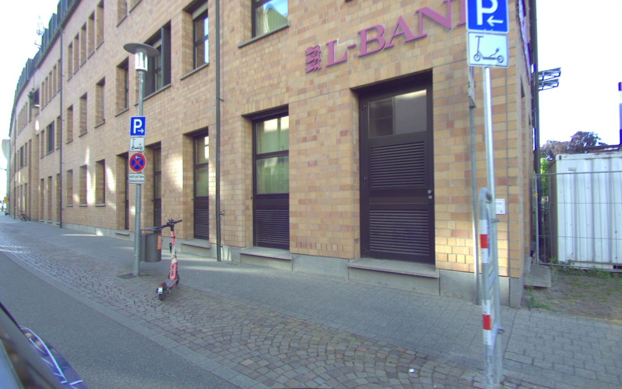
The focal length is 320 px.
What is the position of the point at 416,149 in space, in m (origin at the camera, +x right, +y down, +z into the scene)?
(1.93, -0.75, 5.67)

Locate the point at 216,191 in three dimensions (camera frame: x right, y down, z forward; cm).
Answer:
(-234, -6, 845)

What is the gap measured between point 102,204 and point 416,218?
629 inches

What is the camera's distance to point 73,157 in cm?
1893

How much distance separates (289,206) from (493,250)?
13.6 feet

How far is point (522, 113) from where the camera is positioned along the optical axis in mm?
4497

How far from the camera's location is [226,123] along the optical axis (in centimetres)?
819

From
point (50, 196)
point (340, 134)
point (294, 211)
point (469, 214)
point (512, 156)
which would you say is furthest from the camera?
point (50, 196)

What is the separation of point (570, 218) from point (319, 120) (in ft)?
17.7

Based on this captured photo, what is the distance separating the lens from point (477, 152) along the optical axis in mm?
4627

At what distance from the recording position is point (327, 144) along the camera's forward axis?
20.7 feet

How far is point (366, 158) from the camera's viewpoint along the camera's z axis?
619cm

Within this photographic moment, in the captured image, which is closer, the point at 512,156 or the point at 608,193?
the point at 512,156

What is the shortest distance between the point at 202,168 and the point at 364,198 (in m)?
5.76

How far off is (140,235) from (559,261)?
12.4 metres

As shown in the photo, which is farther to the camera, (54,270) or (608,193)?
(54,270)

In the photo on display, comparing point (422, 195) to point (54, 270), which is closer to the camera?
point (422, 195)

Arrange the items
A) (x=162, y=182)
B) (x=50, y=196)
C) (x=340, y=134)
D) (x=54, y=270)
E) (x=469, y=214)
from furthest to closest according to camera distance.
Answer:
(x=50, y=196) → (x=162, y=182) → (x=54, y=270) → (x=340, y=134) → (x=469, y=214)

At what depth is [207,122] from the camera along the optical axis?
883 centimetres

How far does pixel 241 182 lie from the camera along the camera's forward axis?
7.79m

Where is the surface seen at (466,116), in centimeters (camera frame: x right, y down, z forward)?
(239, -111, 483)

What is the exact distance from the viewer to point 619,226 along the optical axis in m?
6.12

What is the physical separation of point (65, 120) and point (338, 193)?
21.9 m
